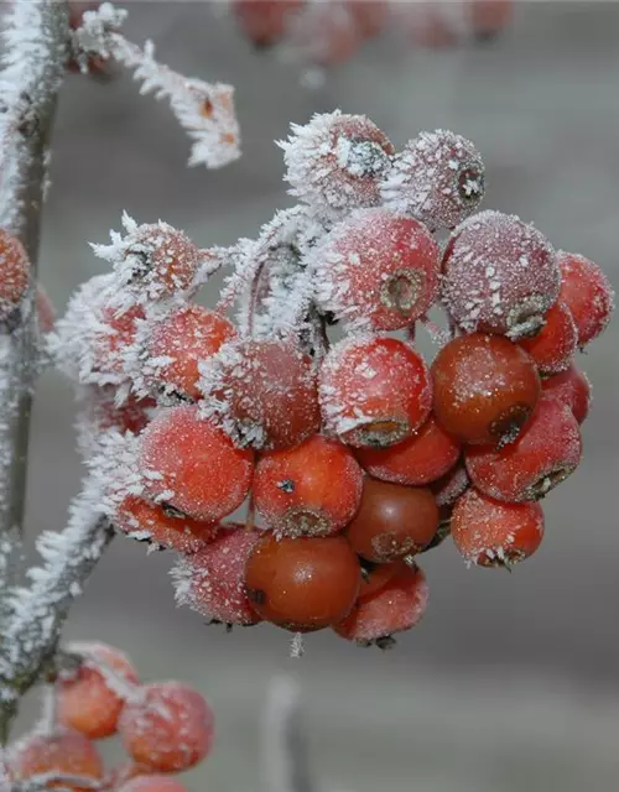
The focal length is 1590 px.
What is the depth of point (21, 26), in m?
0.19
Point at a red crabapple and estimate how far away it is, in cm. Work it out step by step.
Position in the image: (378, 270)
Edges: (315, 269), (438, 271)
Apparent size = √((438 - 315)² + (271 - 269)²) = 123 px
Physical size ≈ 1.2 cm
Distance from the camera = focal length × physical size / apparent size = 1590 × 1.2 / 123 = 15.5 cm
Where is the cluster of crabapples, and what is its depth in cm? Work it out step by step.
Position in the image: (349, 397)
Edges: (112, 512), (580, 256)
Apparent size = √((580 - 112)² + (512 - 256)²) = 533 px
Physical size ≈ 5.4 cm
Distance from the camera = focal length × physical size / apparent size = 1590 × 5.4 / 533 = 16.1 cm
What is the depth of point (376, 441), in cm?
15.7
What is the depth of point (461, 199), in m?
0.16
